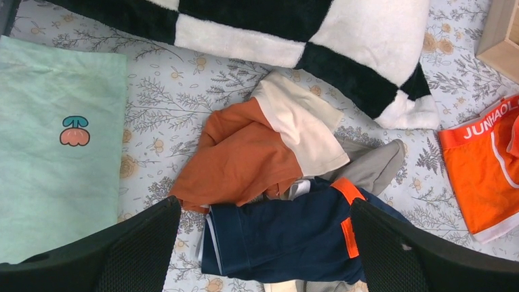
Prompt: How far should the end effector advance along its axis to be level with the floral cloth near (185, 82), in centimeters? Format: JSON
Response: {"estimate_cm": 26}

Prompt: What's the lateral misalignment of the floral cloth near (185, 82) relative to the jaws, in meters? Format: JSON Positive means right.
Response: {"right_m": -0.11}

